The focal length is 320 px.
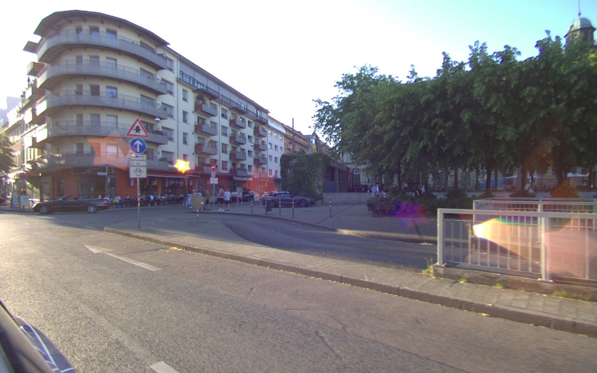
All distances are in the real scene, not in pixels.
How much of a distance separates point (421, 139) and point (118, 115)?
97.6ft

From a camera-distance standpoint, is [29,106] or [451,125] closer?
[451,125]

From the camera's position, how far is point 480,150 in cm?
1363

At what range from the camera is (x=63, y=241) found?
383 inches

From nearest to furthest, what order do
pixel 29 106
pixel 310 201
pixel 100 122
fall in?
pixel 310 201
pixel 100 122
pixel 29 106

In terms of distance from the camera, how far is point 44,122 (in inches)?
1413

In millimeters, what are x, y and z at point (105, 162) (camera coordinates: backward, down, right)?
(-29912, -2198, -18424)

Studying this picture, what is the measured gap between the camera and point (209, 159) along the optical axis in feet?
155

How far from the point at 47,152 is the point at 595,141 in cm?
4659

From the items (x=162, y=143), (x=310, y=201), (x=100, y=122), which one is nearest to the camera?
(x=310, y=201)

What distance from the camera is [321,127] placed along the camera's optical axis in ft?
106

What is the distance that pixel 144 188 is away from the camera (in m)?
41.8

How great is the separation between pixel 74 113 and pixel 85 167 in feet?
18.0

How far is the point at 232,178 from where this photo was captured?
5394cm

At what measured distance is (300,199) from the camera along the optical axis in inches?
1102

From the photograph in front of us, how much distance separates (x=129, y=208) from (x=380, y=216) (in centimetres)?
2565

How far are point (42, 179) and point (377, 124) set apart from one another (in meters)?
40.8

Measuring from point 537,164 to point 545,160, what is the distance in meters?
0.49

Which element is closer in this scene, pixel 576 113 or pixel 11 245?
pixel 11 245

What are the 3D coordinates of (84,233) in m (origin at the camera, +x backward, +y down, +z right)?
(-12.04, 1.75, -8.24)

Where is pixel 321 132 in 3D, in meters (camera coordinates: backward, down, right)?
(-31.65, -5.28, 2.28)

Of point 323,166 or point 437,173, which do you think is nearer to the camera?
point 437,173

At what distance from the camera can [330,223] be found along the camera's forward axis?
46.7 feet
